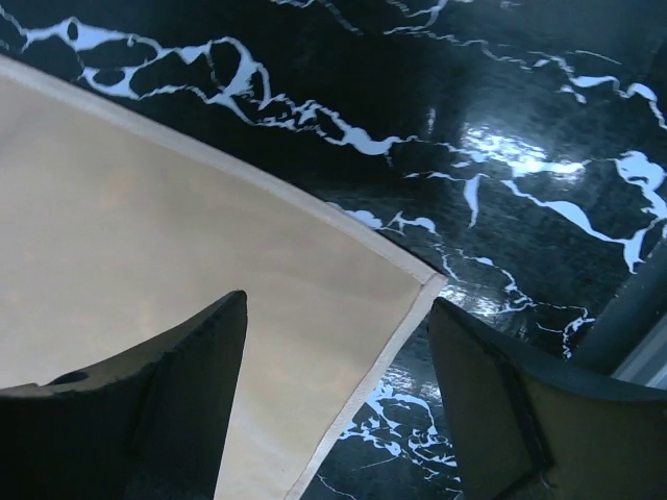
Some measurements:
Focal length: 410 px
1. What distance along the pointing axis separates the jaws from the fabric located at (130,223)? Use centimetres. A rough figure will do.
6 centimeters
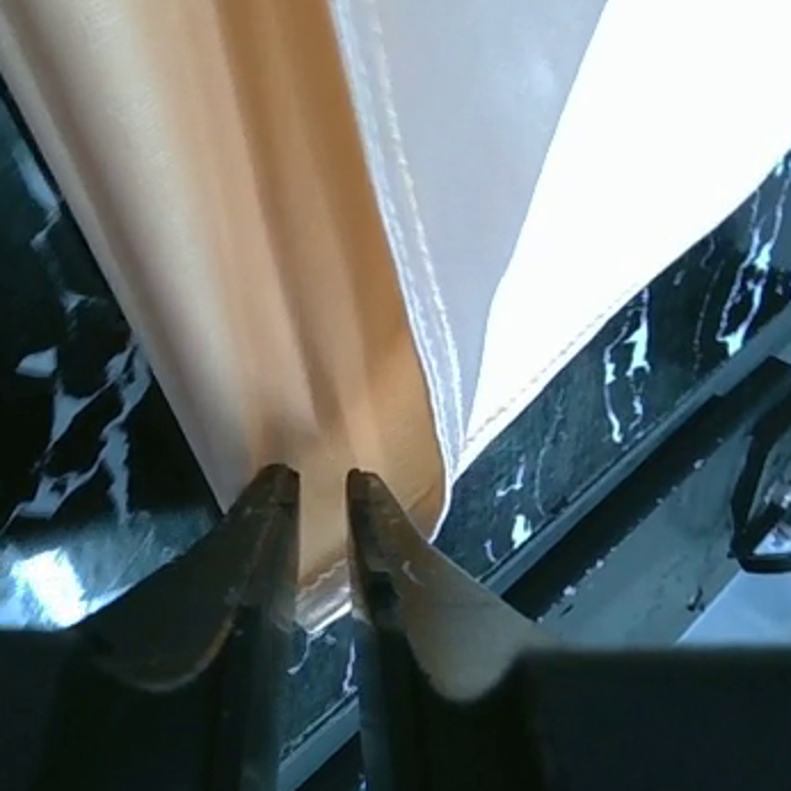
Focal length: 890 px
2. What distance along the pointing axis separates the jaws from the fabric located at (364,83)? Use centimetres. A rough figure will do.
3 centimeters
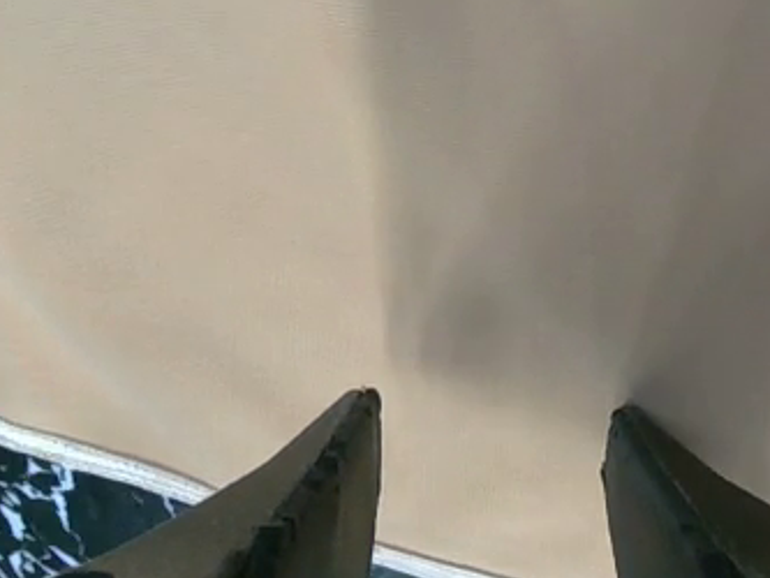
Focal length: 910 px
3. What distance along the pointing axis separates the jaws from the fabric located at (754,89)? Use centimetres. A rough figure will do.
1 centimeter
